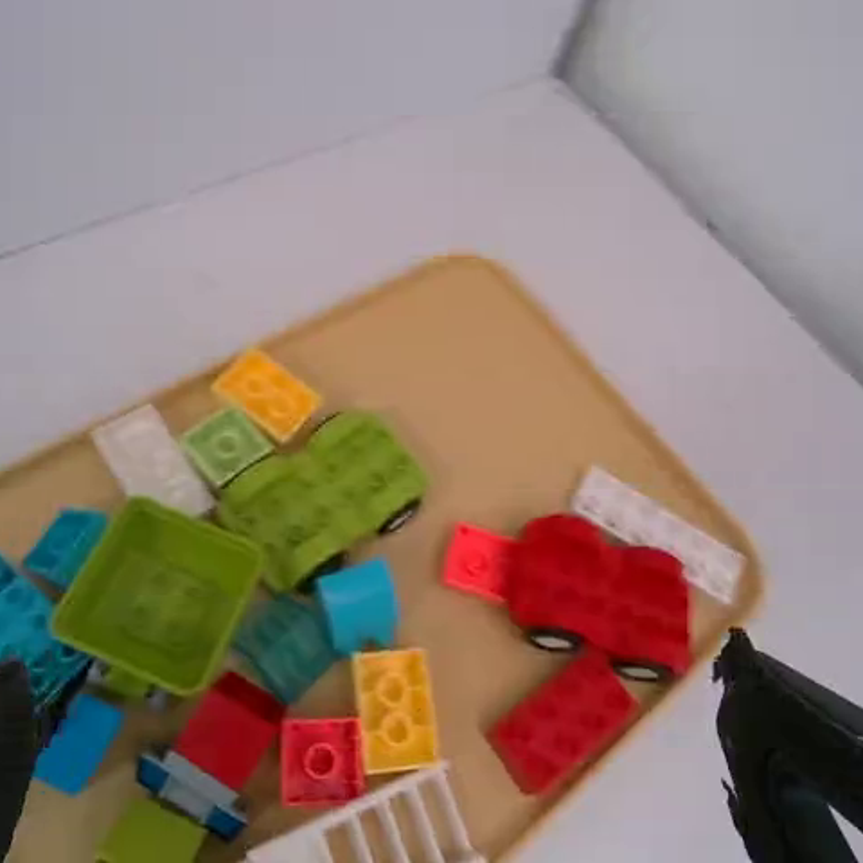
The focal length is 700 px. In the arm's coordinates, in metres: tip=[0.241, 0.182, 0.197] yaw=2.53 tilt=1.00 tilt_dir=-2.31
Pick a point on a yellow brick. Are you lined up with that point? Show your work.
Yellow brick: at (396, 711)
Going straight down, the gripper lands at: (272, 798)
Offset right in the picture: about 0.049 m
Offset up in the picture: about 0.032 m
Picture right, in the arm's axes = (cos(yaw), sin(yaw)) = (cos(2.53), sin(2.53)) = (-0.819, 0.574)
Picture up, in the arm's axes = (-sin(yaw), cos(yaw)) = (-0.574, -0.819)
Move = offset right * picture right + offset up * picture up = 0.049 * (-0.819, 0.574) + 0.032 * (-0.574, -0.819) = (-0.058, 0.002) m
Goal = tip + move = (0.241, 0.182) + (-0.058, 0.002) = (0.183, 0.184) m
Distance to move = sqrt((-0.058)^2 + 0.002^2) = 0.058 m
Lined up (within 0.02 m)? 0.058 >= 0.02, so no
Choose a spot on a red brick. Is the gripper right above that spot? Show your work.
Red brick: at (320, 761)
Going straight down, the gripper lands at: (272, 798)
Offset right in the picture: about 0.018 m
Offset up in the picture: about 0.013 m
Picture right, in the arm's axes = (cos(yaw), sin(yaw)) = (cos(2.53), sin(2.53)) = (-0.819, 0.574)
Picture up, in the arm's axes = (-sin(yaw), cos(yaw)) = (-0.574, -0.819)
Move = offset right * picture right + offset up * picture up = 0.018 * (-0.819, 0.574) + 0.013 * (-0.574, -0.819) = (-0.022, 0.000) m
Goal = tip + move = (0.241, 0.182) + (-0.022, 0.000) = (0.219, 0.182) m
Distance to move = sqrt((-0.022)^2 + 0.000^2) = 0.022 m
Lined up (within 0.02 m)? 0.022 >= 0.02, so no
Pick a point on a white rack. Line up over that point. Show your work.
White rack: at (369, 831)
Going straight down, the gripper lands at: (272, 798)
Offset right in the picture: about 0.039 m
Offset up in the picture: about -0.013 m
Picture right, in the arm's axes = (cos(yaw), sin(yaw)) = (cos(2.53), sin(2.53)) = (-0.819, 0.574)
Picture up, in the arm's axes = (-sin(yaw), cos(yaw)) = (-0.574, -0.819)
Move = offset right * picture right + offset up * picture up = 0.039 * (-0.819, 0.574) + (-0.013) * (-0.574, -0.819) = (-0.024, 0.033) m
Goal = tip + move = (0.241, 0.182) + (-0.024, 0.033) = (0.217, 0.215) m
Distance to move = sqrt((-0.024)^2 + 0.033^2) = 0.041 m
Already lined up (within 0.02 m)? 0.041 >= 0.02, so no
